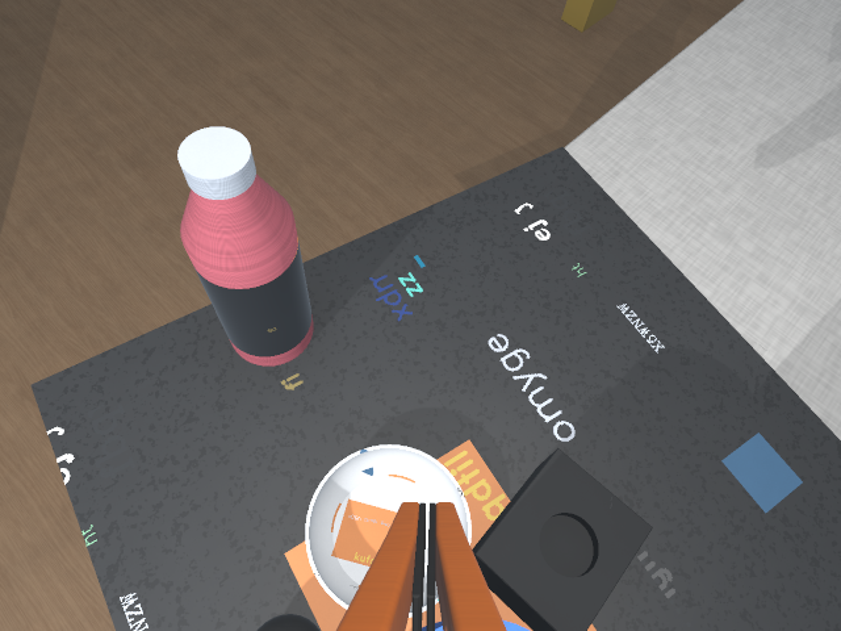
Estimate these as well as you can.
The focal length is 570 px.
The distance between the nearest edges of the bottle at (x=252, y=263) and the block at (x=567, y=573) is 16.2 cm.
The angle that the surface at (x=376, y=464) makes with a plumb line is 35 degrees.
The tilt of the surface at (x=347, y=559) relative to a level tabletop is 1 degree.
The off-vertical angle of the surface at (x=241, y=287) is 0 degrees.
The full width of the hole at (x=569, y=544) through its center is 3.1 cm.
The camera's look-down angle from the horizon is 61 degrees.
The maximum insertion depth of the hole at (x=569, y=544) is 0.8 cm.
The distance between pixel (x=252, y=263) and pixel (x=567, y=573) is 22.2 cm.
